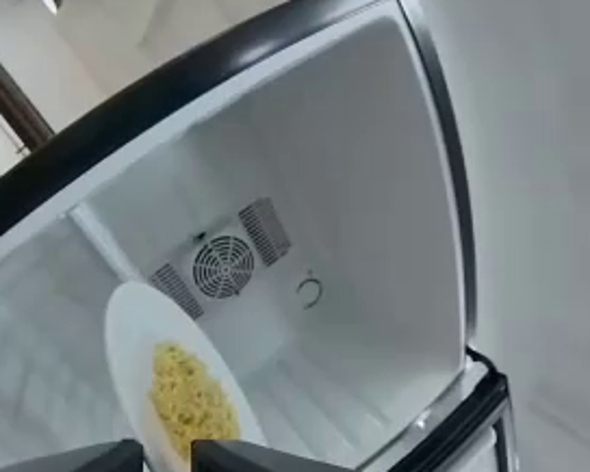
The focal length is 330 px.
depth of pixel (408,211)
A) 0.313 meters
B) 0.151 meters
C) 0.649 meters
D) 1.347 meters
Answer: A
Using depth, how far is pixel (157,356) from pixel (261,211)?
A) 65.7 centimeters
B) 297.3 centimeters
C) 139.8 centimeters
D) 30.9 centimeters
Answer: D
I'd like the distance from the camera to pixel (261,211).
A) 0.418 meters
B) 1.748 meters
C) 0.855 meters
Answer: A
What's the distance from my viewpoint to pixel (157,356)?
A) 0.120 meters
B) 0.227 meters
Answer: A
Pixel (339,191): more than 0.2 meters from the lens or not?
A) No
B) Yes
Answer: B
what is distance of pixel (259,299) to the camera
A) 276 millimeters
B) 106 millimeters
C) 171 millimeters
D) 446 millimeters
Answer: D
